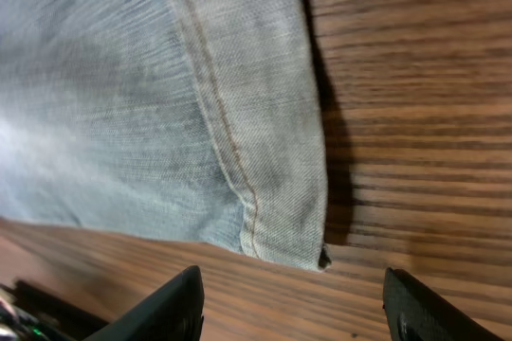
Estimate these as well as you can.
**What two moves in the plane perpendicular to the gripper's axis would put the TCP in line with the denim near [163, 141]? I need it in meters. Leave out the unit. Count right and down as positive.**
(-0.050, -0.034)

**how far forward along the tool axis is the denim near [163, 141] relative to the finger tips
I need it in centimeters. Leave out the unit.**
3.3

